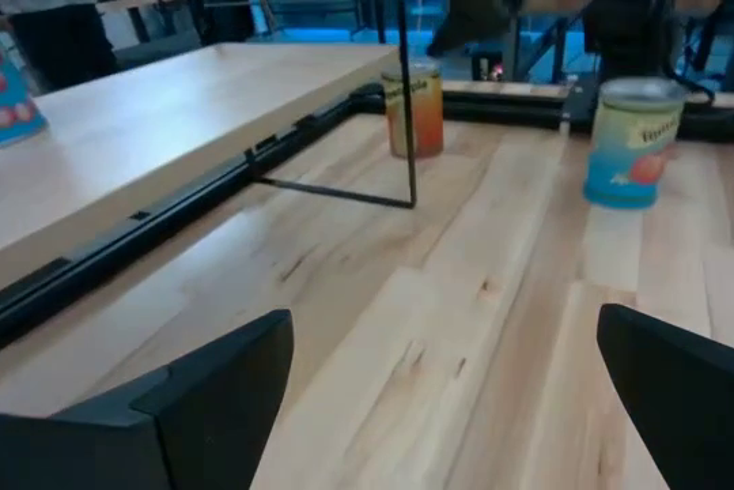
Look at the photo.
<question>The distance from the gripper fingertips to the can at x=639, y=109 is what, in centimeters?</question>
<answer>The fingertips are 32.5cm from the can at x=639, y=109.</answer>
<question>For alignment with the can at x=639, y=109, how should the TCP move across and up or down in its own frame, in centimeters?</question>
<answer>Move 17.7cm to the right and 4.1cm up.</answer>
